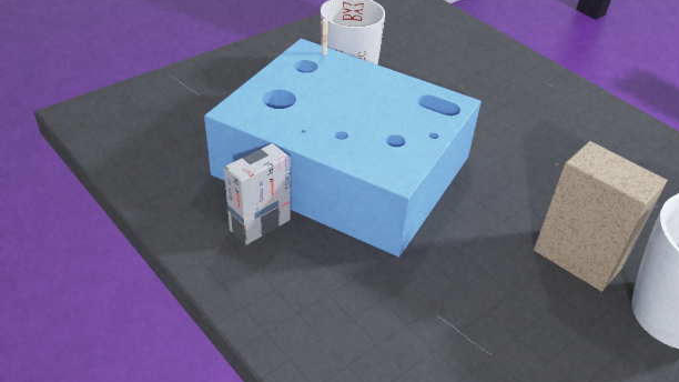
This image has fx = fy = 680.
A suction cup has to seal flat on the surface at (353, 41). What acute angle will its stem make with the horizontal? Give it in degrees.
2 deg.
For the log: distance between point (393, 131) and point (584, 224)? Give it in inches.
7 inches.
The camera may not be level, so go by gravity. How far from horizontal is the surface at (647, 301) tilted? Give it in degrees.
81 deg.
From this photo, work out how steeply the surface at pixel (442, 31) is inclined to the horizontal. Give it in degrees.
0 deg.
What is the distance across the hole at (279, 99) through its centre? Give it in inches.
1 inch.
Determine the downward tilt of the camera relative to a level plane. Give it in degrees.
42 deg.
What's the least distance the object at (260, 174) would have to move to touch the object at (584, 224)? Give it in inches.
8 inches.
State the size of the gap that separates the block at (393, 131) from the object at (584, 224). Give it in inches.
4 inches.
